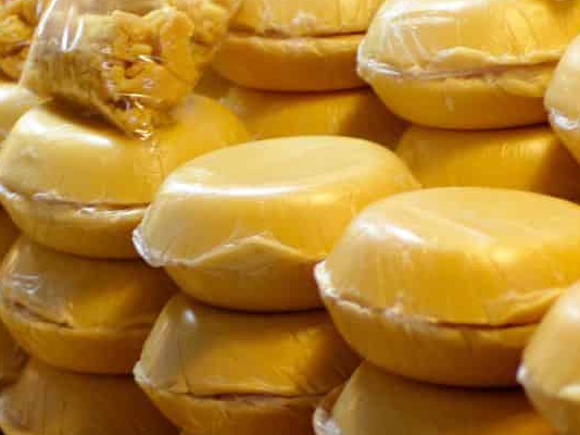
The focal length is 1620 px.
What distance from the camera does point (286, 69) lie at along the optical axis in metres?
1.90

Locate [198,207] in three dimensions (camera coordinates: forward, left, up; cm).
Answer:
(164, 9, 1)

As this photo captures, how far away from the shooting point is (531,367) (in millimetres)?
1267

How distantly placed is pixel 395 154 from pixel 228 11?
26cm

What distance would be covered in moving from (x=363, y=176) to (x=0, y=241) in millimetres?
690

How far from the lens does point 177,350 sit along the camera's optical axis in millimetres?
1711

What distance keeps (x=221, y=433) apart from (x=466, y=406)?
341mm

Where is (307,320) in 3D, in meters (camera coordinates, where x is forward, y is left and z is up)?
(1.69, -0.02, -0.11)

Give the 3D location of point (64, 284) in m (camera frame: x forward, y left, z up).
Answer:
(1.91, 0.27, -0.08)

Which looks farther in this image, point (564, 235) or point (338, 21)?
point (338, 21)

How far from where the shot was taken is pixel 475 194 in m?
1.54

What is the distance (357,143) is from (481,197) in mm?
259

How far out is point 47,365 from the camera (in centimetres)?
200

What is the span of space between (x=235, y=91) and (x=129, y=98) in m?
0.21

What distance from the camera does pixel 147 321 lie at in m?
1.90

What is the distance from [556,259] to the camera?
4.61 ft

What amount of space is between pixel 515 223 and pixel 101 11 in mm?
653

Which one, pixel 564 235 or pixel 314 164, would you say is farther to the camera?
pixel 314 164

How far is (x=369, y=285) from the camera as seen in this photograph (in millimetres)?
1439

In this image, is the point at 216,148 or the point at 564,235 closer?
the point at 564,235

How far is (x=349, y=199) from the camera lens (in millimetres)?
1627
